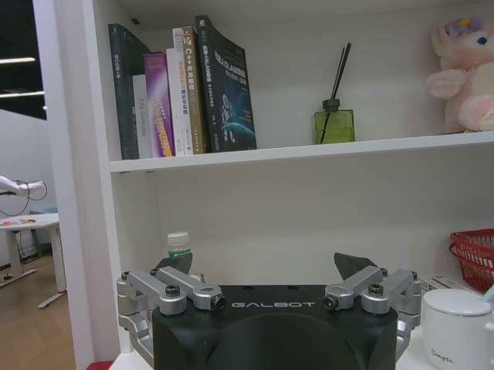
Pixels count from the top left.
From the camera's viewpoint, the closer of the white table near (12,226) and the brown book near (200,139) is the brown book.
